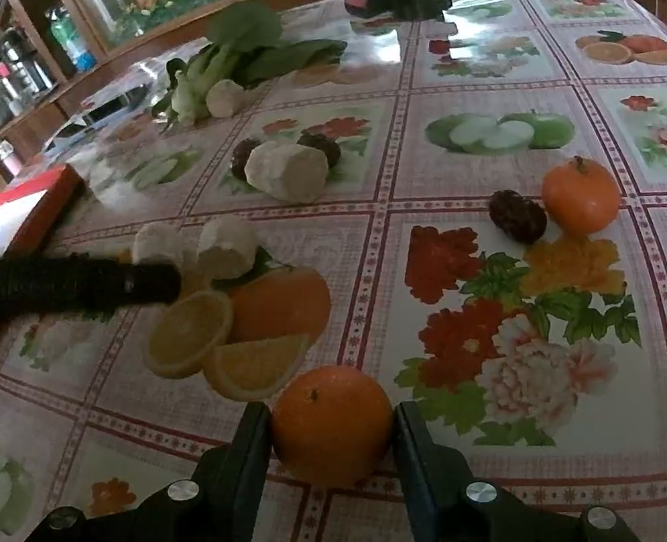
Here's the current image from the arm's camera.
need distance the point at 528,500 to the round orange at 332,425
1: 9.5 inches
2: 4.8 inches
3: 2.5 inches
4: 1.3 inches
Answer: 3
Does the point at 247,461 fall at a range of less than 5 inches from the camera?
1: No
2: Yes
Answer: 2
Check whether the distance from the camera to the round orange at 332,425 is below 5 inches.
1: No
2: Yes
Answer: 2
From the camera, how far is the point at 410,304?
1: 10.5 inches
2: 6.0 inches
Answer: 2
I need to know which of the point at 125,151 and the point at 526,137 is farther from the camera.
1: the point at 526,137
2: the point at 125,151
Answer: 2
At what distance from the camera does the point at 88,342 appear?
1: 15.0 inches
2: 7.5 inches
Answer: 2
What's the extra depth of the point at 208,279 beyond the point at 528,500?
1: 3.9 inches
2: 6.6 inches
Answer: 1
